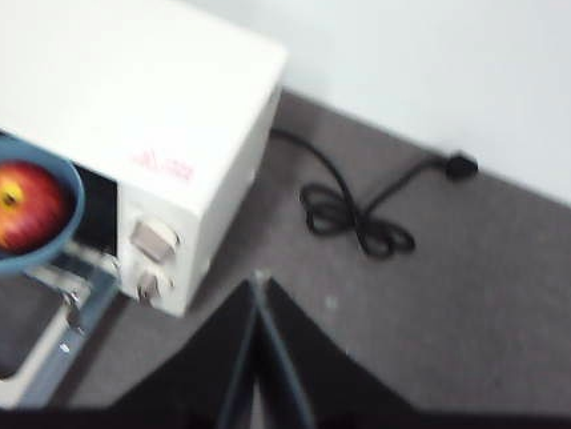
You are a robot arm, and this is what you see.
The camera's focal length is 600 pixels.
distant one of the table at (517, 301), the cream oven at (79, 60): table
camera depth of the apple at (12, 204) (cm): 46
farther target (the spot at (60, 135), the spot at (250, 223)): spot at (250, 223)
more remote of the spot at (200, 129) and the spot at (298, 289): spot at (298, 289)
the spot at (538, 292) range from camera (cm): 72
depth reading for the spot at (494, 295) (cm): 70
camera-to-spot at (439, 63) distance (cm): 70
dist the cream oven at (79, 60) to the apple at (12, 204) (cm): 12
